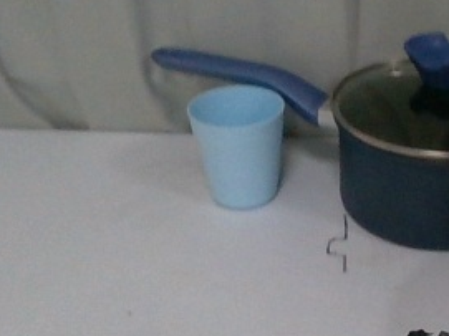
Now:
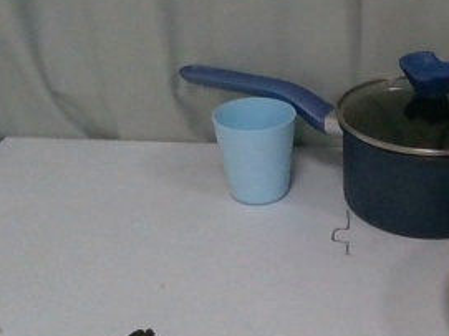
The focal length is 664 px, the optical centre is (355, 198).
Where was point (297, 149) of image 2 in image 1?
[287, 142]
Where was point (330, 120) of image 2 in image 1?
[324, 111]
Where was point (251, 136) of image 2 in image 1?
[233, 133]
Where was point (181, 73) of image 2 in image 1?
[153, 58]
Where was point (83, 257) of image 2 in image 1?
[39, 276]
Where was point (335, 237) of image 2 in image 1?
[330, 249]
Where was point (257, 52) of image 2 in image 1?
[240, 32]
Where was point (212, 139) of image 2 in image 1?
[191, 133]
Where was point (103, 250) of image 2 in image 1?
[62, 268]
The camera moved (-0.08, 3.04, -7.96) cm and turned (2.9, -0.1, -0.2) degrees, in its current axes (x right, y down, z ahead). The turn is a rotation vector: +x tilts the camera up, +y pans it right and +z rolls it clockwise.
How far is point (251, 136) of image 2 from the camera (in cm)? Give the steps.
Match in image 1: (233, 133)
Lens distortion: small
With the camera's turn undone = (233, 133) rotated by (-2.9, 0.1, 0.2) degrees = (235, 166)
Shift in y = 166 - 136 = 30 px
Pixels from centre = 166 - 198 = -32 px
Depth = (focal length * move down - pixels from centre * move ahead) / shift = (664 * 3.04 - (-32) * (-7.96)) / 30 = (2018.56 - 254.72) / 30 = 1763.84 / 30 = 58.8 cm
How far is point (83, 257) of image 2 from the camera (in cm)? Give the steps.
Match in image 1: (39, 276)
Lens distortion: small
With the camera's turn undone = (39, 276) rotated by (-2.9, 0.1, 0.2) degrees = (38, 309)
Shift in y = 309 - 257 = 52 px
Pixels from centre = 309 - 198 = 111 px
Depth = (focal length * move down - pixels from centre * move ahead) / shift = (664 * 3.04 - 111 * (-7.96)) / 52 = (2018.56 - (-883.56)) / 52 = 2902.12 / 52 = 55.8 cm
